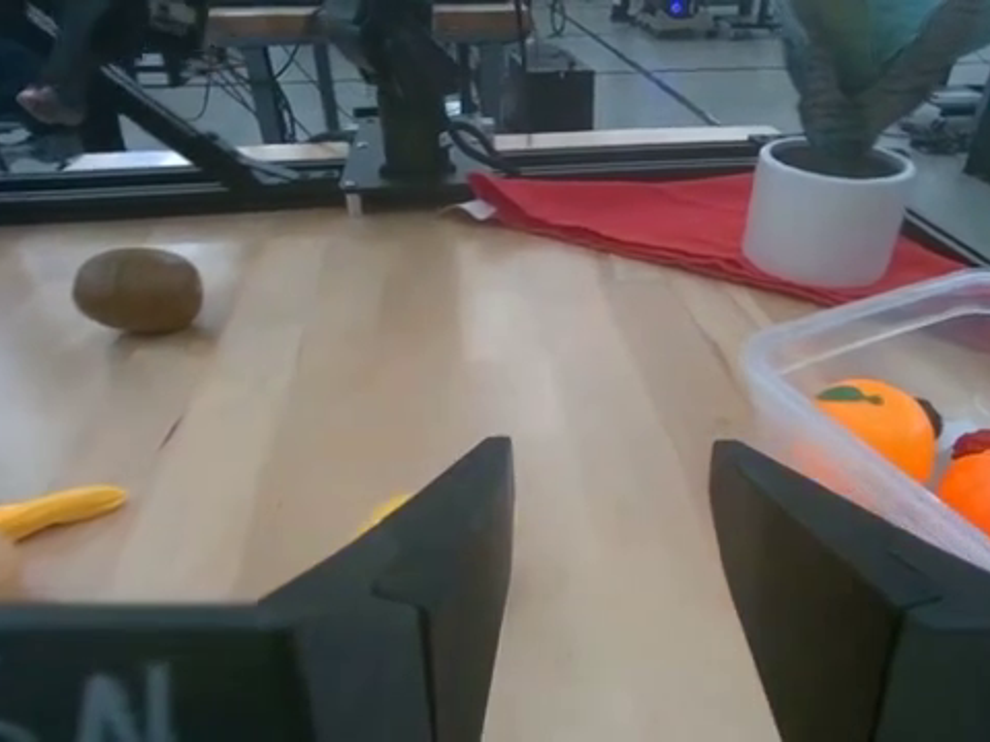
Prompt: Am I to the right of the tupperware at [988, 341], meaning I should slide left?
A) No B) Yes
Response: A)

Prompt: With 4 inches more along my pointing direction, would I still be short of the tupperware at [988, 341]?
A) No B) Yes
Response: B)

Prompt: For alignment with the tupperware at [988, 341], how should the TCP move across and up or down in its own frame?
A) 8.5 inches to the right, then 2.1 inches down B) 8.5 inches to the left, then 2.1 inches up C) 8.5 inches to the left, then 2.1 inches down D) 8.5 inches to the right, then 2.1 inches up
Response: A)

